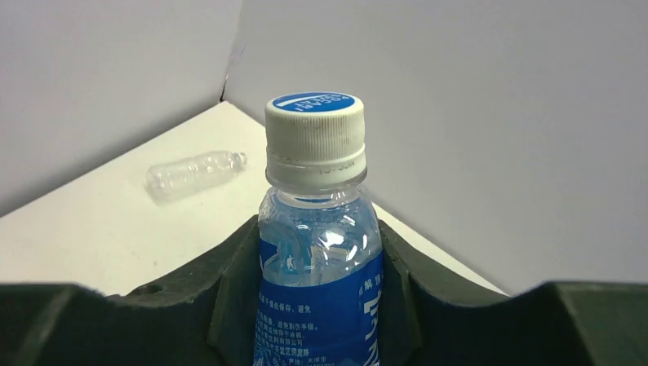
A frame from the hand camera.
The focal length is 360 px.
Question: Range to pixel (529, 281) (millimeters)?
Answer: Roughly 837 millimeters.

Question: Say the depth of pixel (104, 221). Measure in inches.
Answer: I'd estimate 24.2 inches.

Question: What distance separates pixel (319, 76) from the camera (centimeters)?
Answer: 79.4 centimeters, roughly.

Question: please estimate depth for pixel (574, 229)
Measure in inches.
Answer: Roughly 28.4 inches.

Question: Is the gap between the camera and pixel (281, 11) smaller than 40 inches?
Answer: yes

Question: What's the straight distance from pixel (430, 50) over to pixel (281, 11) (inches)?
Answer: 12.8 inches or so.

